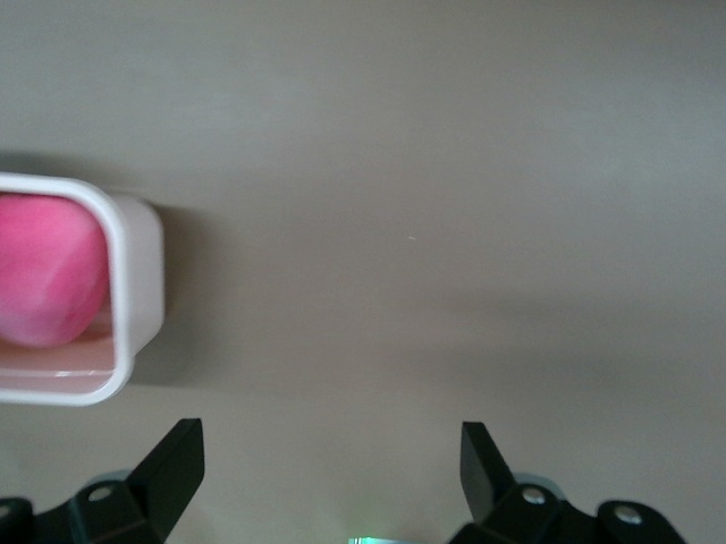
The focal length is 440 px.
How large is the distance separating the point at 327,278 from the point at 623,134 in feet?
1.34

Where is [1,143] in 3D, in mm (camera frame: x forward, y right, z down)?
(548, -459, -164)

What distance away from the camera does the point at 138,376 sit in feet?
2.00

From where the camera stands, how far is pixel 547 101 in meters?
0.53

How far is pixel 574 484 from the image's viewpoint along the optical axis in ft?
2.06

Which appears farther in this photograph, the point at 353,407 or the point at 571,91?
the point at 353,407

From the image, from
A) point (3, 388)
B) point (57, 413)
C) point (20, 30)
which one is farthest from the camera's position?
point (57, 413)

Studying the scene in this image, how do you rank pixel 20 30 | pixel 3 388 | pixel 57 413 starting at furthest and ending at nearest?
pixel 57 413 > pixel 20 30 > pixel 3 388

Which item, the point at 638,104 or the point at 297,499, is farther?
the point at 297,499

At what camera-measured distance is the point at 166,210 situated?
0.56m

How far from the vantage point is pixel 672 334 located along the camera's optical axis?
0.58m

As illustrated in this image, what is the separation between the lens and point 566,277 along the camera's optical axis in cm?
56.8

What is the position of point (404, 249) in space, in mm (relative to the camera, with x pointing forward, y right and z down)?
(566, 49, -31)

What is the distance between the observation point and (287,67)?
525 millimetres

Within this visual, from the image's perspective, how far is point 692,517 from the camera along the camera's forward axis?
24.97 inches

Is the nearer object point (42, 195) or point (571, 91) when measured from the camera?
point (42, 195)

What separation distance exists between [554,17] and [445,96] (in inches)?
6.00

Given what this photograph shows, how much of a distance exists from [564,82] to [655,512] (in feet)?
1.76

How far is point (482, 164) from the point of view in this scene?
1.781ft

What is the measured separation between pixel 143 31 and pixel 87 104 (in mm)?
114

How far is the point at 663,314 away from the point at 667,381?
0.10 metres

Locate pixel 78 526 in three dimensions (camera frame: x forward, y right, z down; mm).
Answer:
(97, -64, 56)

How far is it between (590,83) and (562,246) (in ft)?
0.65
